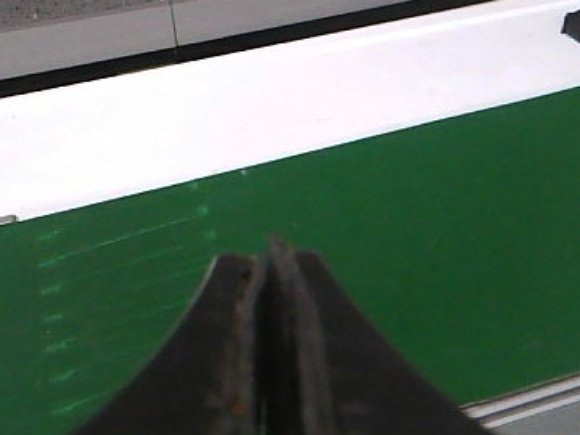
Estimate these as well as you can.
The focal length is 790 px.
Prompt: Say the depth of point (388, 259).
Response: around 35.5 centimetres

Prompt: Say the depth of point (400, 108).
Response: around 52.4 centimetres

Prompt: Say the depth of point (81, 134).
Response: around 51.5 centimetres

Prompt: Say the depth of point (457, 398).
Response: around 31.1 centimetres

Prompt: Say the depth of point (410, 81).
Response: around 54.2 centimetres

